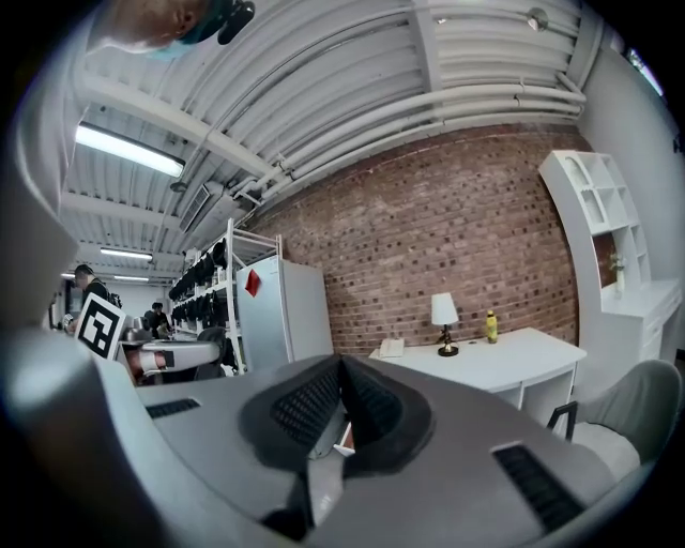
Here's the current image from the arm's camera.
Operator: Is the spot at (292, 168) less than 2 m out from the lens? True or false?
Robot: True
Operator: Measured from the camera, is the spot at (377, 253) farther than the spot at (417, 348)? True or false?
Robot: True
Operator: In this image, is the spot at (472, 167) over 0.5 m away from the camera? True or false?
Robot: True
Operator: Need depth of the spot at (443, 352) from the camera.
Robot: Around 0.850 m
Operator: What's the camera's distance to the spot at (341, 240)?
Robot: Around 1.484 m
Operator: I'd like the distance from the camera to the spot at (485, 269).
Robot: Around 0.969 m
